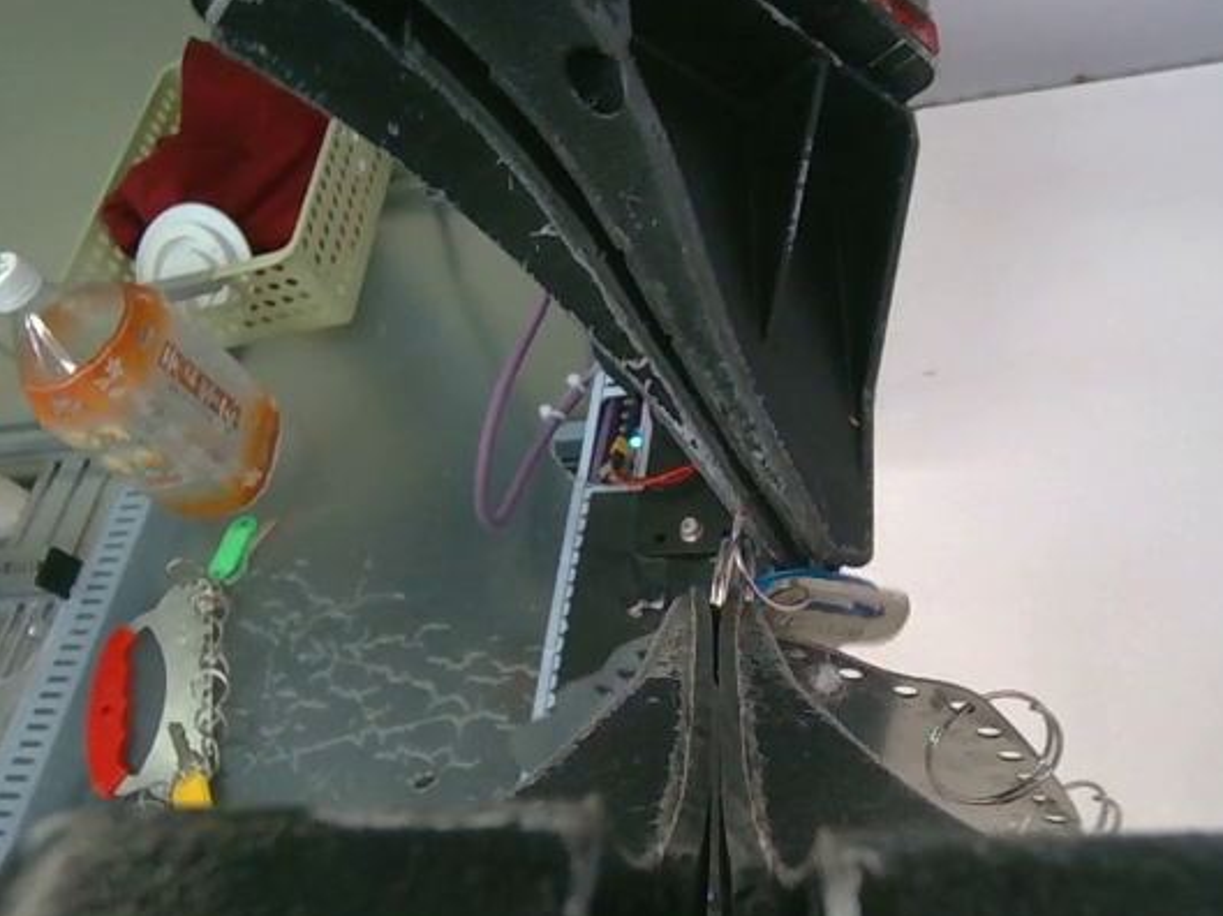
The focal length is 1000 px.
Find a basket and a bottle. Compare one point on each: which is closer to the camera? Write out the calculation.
Basket: at (292, 285), depth ≈ 70.7 cm
Bottle: at (144, 394), depth ≈ 58.2 cm
Depths: 58.2 < 70.7
Answer: bottle
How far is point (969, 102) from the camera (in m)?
0.695
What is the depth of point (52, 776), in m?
0.610
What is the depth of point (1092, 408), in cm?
55.0
